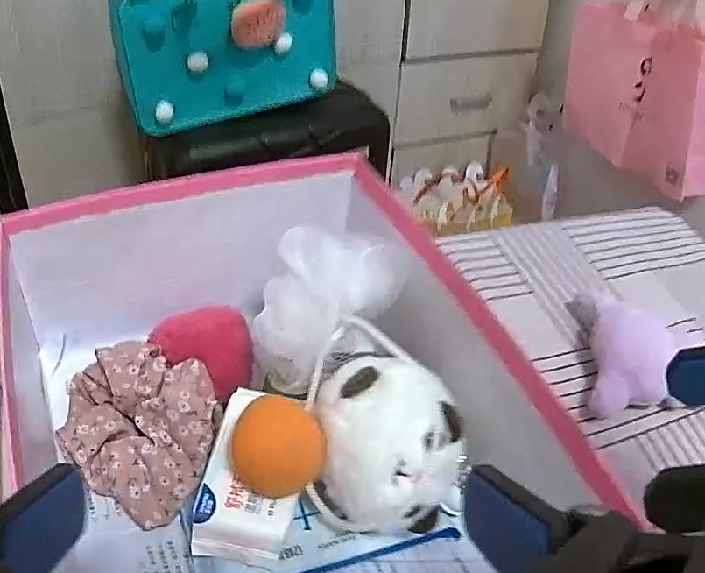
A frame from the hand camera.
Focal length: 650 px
> Which one is more in the foreground, the point at (37, 330) or the point at (494, 95)? Answer in a sentence.
That's the point at (37, 330).
> depth from camera for the point at (483, 524)
I need it in centimeters. Tell me briefly.
Maybe 13.3 cm.
> Work out how far the point at (219, 558) is from the camera's viewpoint. I need it in centimeters. Tell me briefly.
Around 27.7 cm.
> Which object lies further away from the lens, the point at (18, 438) or the point at (179, 48)? Answer in a sentence.
The more distant is the point at (179, 48).
> Estimate the real-world distance between the point at (179, 48) and the point at (494, 95). I need it in centimeters. Tell me briefly.
Just about 75.5 cm.
> Give me the range from the camera to the point at (340, 450). I need it in centimeters. Tell me briefly.
Approximately 27.5 cm.
